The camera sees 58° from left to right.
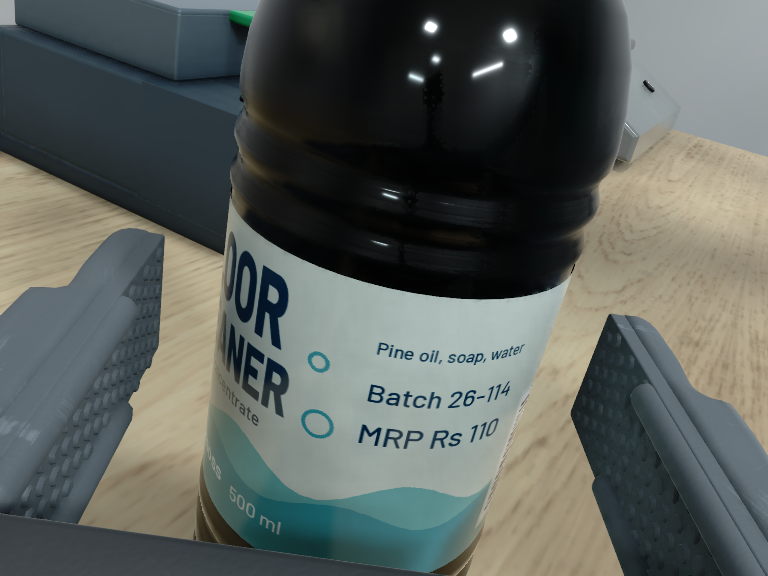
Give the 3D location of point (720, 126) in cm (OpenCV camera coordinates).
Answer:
(59.5, -28.6, 123.1)

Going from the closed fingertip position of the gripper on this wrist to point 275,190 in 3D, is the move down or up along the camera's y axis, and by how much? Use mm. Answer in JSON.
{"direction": "up", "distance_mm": 24}

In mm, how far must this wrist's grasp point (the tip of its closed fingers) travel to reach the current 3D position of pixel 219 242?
224

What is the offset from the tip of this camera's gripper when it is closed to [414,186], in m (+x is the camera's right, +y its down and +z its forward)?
(0.005, -0.023, -0.055)

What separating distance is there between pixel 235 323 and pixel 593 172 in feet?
0.215

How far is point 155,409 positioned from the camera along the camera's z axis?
24.6 cm

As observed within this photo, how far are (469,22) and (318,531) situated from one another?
0.090m

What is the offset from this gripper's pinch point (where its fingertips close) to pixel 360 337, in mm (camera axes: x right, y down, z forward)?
(-3, -1, -45)

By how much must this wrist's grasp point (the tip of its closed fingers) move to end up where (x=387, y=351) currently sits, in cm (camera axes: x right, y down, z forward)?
(0.1, 0.1, -4.4)

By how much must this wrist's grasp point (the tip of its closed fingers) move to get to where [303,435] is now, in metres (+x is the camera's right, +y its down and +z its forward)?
(-0.013, 0.016, -0.034)

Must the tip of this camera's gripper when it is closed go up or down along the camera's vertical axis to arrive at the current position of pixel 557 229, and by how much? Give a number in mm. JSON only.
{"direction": "up", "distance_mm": 18}

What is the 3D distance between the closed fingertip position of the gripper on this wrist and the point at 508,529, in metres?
0.111

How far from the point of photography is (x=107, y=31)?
36.9cm

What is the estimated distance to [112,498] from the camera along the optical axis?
0.681 feet

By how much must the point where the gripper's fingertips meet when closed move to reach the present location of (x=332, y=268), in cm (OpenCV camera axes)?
(-0.7, -1.2, -4.8)

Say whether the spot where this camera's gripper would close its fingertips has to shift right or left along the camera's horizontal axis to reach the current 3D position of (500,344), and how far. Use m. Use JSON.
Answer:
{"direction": "right", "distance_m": 0.020}

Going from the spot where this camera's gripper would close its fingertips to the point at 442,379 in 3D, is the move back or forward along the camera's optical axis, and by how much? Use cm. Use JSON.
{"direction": "back", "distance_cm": 4.0}

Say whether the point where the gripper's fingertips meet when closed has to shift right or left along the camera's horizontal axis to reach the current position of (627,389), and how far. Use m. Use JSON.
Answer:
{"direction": "right", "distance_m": 0.048}

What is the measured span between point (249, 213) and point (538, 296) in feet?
0.162

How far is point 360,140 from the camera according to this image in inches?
3.77
